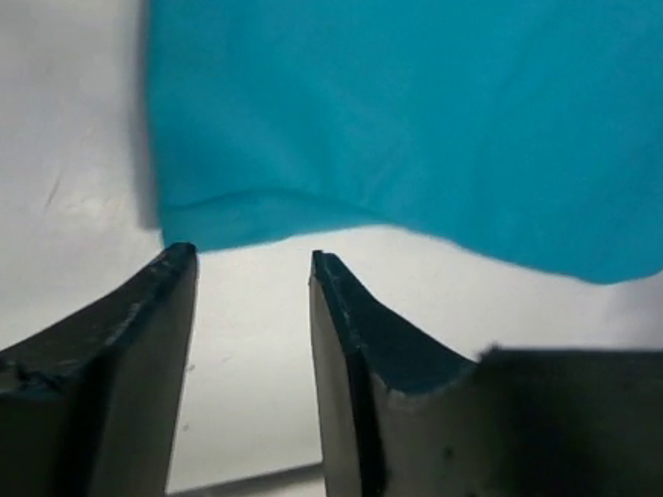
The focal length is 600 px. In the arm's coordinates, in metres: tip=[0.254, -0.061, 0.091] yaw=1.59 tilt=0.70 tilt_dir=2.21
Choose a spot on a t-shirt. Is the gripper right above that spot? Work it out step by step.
T-shirt: pixel (444, 20)
Where the gripper would land: (122, 143)
Gap right in the image ≈ 0.154 m
Gap up in the image ≈ 0.025 m
Image right, in the arm's axes = (cos(yaw), sin(yaw)) = (cos(1.59), sin(1.59)) = (-0.019, 1.000)
Image up, in the arm's axes = (-sin(yaw), cos(yaw)) = (-1.000, -0.019)
Move = gap right × image right + gap up × image up = 0.154 × (-0.019, 1.000) + 0.025 × (-1.000, -0.019) = (-0.028, 0.154) m
New position = tip + move = (0.254, -0.061) + (-0.028, 0.154) = (0.226, 0.093) m
Length of the move = √((-0.028)² + 0.154²) = 0.157 m
Lined up (within 0.02 m)? 0.157 ≥ 0.02, so no
